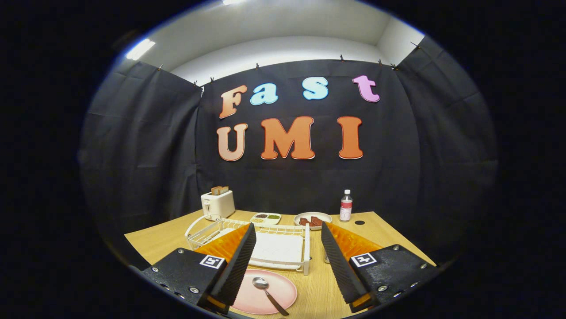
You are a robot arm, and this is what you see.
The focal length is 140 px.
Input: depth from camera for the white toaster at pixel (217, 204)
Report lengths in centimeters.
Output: 63 cm.
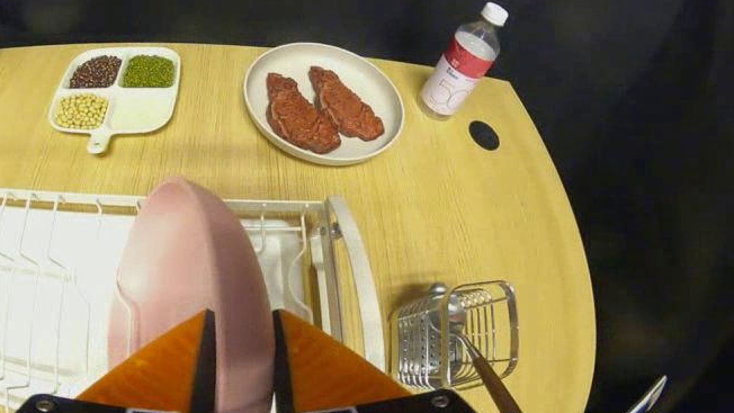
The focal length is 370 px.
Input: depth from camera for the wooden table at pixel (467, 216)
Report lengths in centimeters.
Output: 42 cm.
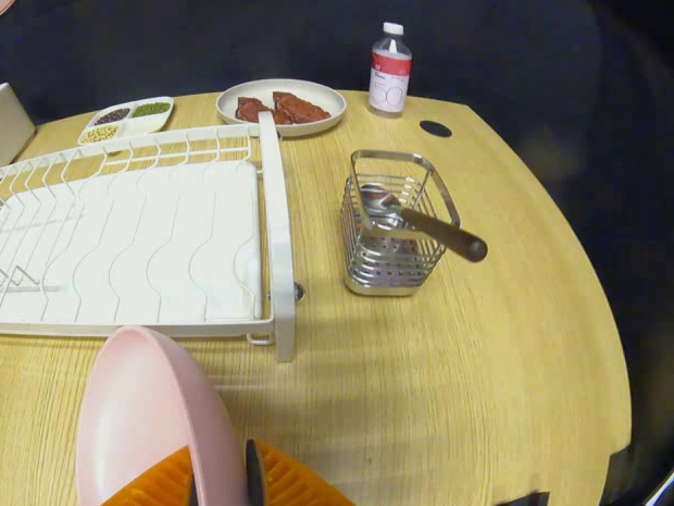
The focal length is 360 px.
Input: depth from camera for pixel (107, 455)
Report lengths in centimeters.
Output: 15 cm.
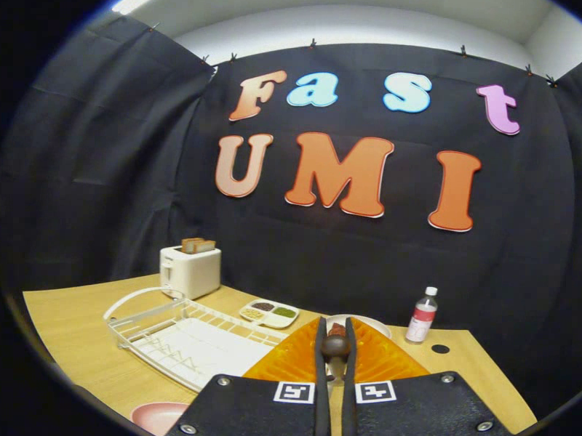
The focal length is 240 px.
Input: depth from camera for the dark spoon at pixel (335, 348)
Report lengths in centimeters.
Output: 9 cm.
